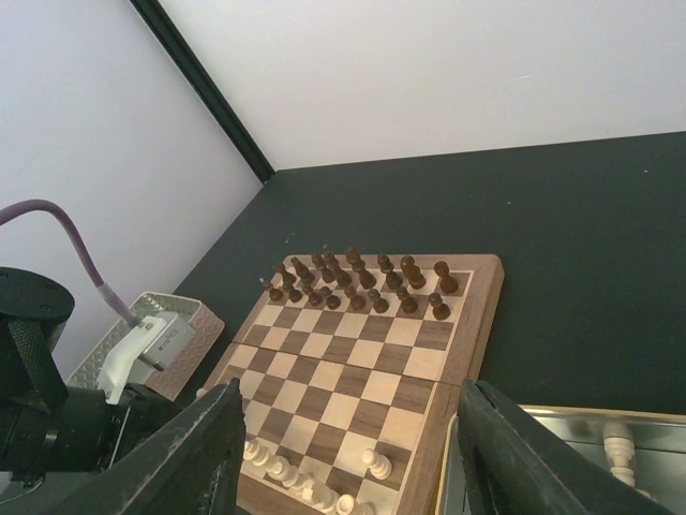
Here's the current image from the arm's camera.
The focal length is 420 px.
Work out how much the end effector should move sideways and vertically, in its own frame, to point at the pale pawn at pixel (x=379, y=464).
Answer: Move the gripper 2.5 cm to the right and 19.6 cm down.
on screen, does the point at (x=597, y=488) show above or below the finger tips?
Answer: The point at (x=597, y=488) appears below the finger tips in the image.
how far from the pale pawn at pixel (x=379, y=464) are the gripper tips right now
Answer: 24.1 cm, roughly.
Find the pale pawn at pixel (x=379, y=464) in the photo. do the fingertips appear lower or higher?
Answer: The fingertips are higher in the photo.
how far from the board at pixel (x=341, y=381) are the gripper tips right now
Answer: 30.4 cm, roughly.
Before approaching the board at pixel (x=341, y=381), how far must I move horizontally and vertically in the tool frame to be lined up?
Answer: Aligning the claw with the board at pixel (x=341, y=381) in gripper coordinates takes 0.4 cm to the left and 20.0 cm down.
